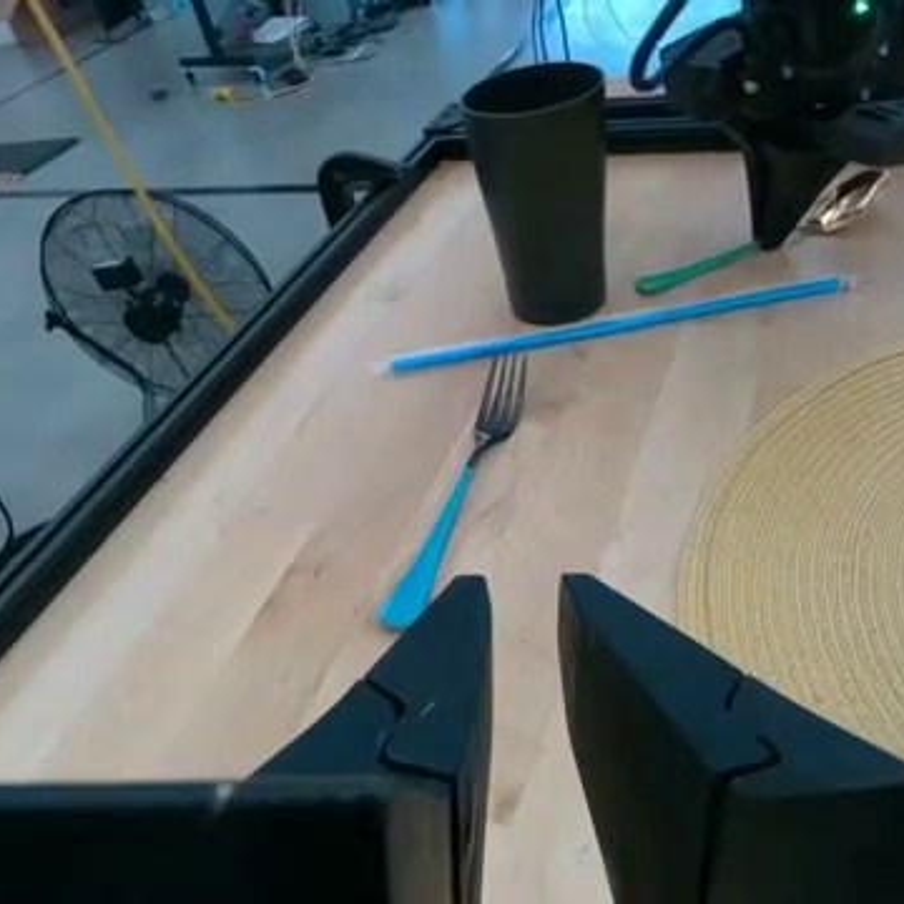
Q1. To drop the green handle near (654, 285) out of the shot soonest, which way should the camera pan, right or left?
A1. left

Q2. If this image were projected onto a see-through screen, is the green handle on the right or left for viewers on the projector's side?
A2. right

